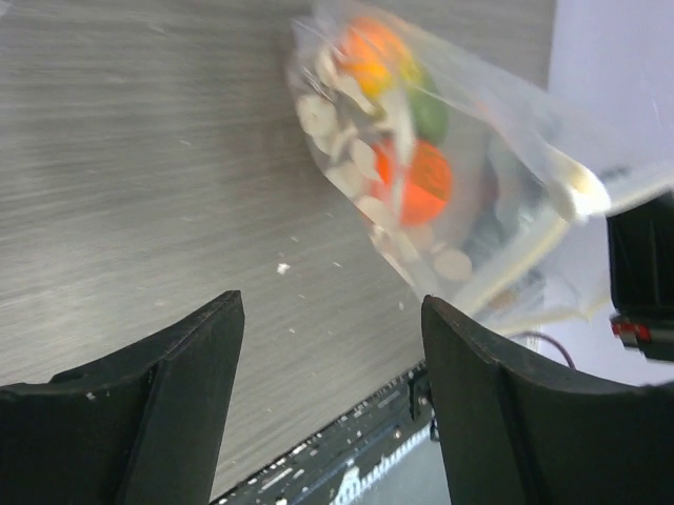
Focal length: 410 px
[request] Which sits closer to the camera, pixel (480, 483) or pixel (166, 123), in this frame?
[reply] Pixel (480, 483)
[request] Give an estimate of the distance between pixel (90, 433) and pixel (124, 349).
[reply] 3.7 centimeters
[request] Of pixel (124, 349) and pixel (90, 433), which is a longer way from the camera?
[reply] Pixel (124, 349)
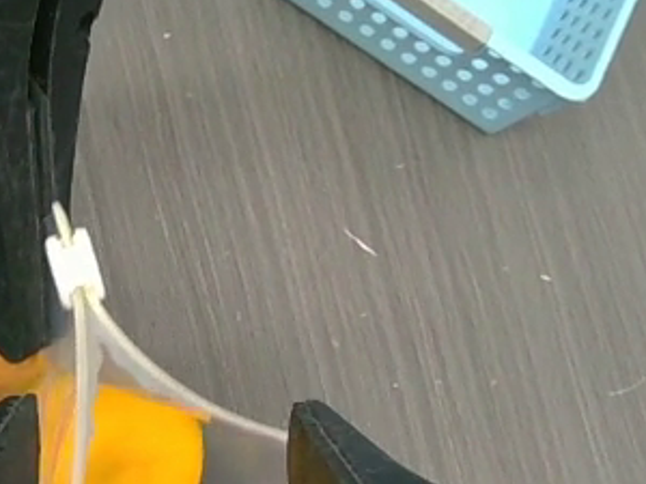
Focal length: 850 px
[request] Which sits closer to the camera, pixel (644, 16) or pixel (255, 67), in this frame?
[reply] Pixel (255, 67)
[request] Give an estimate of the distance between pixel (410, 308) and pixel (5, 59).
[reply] 36.0 centimeters
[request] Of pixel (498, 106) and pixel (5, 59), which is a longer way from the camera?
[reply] Pixel (498, 106)
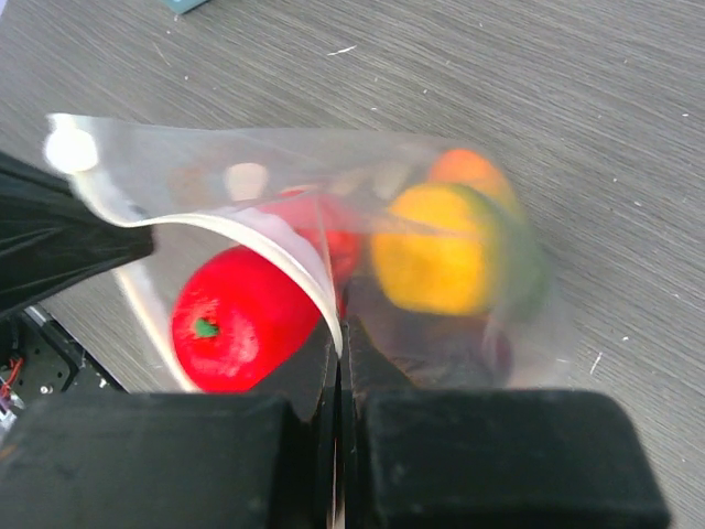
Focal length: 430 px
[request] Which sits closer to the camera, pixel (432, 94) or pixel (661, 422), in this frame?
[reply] Pixel (661, 422)
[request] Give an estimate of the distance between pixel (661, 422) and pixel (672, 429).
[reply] 0.7 centimeters
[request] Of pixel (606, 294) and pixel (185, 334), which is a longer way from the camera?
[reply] Pixel (606, 294)
